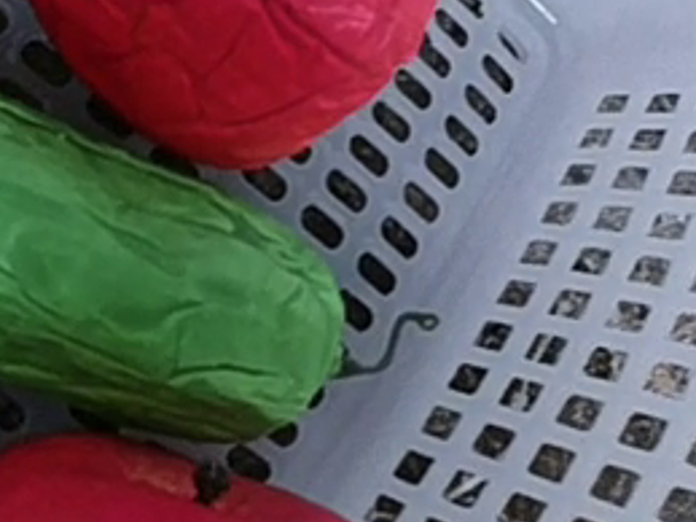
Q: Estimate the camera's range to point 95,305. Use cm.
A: 13 cm
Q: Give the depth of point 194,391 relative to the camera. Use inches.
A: 5 in
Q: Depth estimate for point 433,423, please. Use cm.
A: 18 cm
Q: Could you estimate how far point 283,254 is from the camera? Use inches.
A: 6 in
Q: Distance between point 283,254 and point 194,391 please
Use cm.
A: 3 cm
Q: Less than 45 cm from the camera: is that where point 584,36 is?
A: yes
